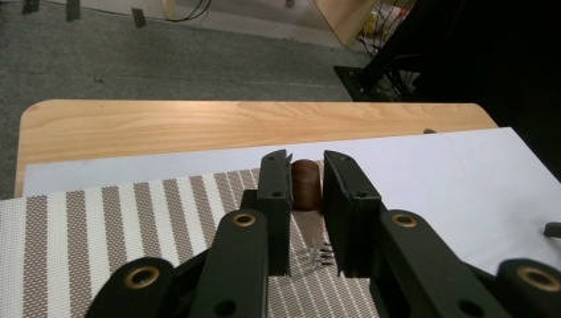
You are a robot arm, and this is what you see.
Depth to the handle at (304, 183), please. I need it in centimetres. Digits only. 10.2
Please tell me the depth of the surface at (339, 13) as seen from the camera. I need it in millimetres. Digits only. 2069
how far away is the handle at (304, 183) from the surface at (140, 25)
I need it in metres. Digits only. 1.589
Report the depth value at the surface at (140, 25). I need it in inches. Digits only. 54.3
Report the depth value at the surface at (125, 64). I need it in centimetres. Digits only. 121.4
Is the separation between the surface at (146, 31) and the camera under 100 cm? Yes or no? No
